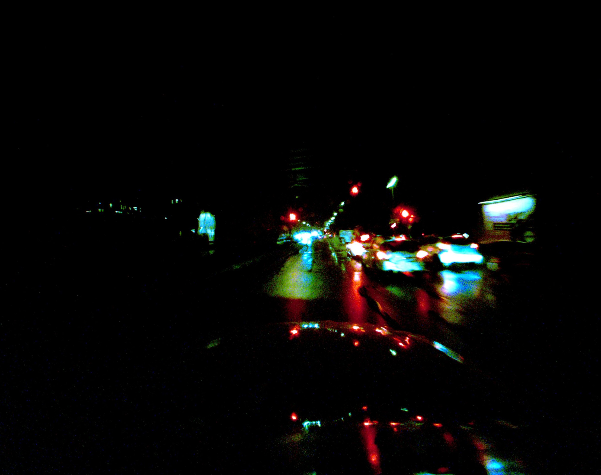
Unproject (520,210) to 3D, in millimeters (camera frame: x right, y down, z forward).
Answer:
(12126, -1455, 12637)

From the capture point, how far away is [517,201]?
42.0 feet

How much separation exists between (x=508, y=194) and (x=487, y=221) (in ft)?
7.28

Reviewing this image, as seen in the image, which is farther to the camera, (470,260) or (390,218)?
(390,218)

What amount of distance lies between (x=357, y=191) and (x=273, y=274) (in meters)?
17.2

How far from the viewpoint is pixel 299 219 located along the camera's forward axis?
60875 millimetres

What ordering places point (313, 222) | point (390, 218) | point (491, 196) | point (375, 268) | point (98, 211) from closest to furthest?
point (375, 268) < point (491, 196) < point (98, 211) < point (390, 218) < point (313, 222)

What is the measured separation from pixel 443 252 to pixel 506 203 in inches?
305

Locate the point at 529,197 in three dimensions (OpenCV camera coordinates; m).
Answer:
(12.04, -2.07, 12.05)

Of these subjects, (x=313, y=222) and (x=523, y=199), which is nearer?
(x=523, y=199)

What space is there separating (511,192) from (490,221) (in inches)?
85.9

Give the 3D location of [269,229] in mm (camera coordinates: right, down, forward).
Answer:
(-2451, -426, 15765)

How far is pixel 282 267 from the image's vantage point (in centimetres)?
1061

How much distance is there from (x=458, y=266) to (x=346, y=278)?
17.9 ft

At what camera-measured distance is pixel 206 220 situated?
9450 mm

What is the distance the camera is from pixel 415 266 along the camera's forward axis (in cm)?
757

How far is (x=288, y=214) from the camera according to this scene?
2363cm

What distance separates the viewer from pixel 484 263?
9.25 metres

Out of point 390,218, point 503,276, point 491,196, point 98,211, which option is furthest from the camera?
point 390,218

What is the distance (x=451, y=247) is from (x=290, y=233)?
16.1 metres

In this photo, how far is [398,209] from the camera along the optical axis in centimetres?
3880

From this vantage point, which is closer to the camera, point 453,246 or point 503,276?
point 503,276

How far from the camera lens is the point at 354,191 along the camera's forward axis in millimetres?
23149
